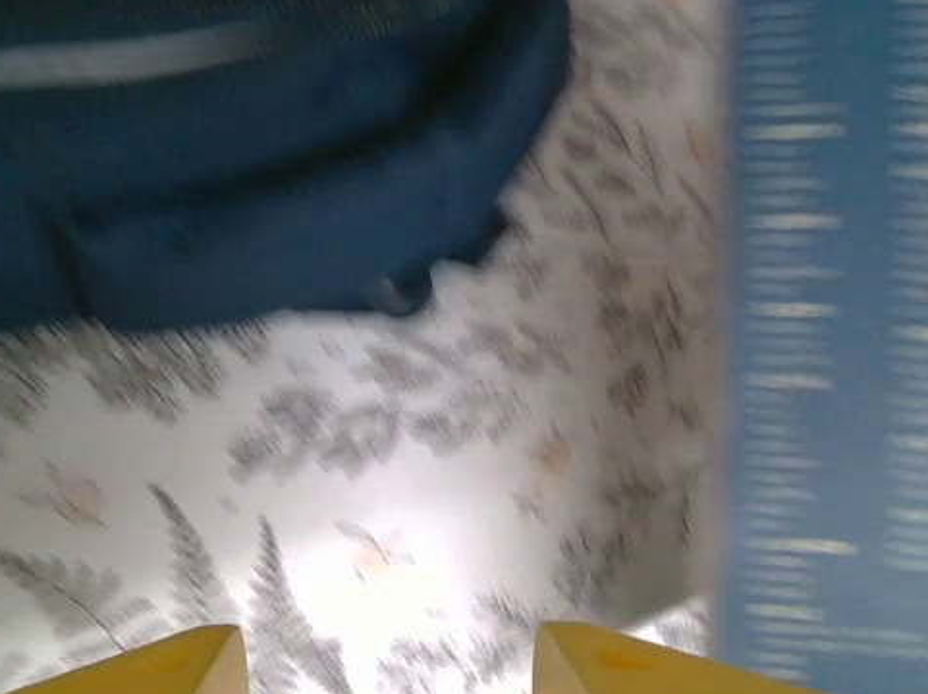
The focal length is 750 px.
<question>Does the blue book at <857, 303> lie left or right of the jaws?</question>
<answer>Right</answer>
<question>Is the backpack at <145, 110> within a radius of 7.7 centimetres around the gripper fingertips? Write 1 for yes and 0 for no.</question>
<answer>0</answer>
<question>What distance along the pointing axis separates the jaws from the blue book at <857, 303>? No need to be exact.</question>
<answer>Around 6 centimetres</answer>
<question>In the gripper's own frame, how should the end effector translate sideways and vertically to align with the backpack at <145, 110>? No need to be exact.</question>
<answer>Left 5 centimetres, up 6 centimetres</answer>
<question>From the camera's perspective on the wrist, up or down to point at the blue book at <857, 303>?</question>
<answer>Up</answer>
